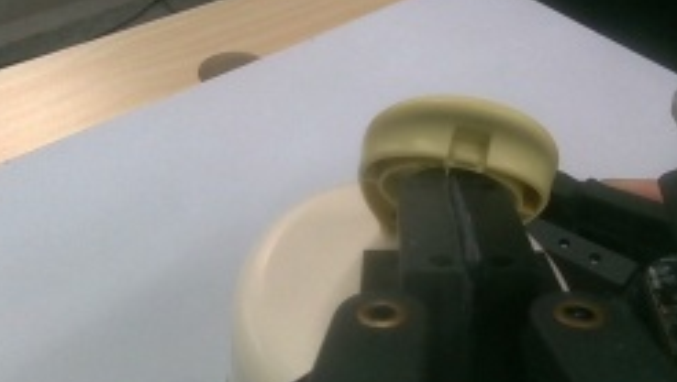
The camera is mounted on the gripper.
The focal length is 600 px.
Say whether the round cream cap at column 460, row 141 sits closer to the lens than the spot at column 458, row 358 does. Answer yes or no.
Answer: no
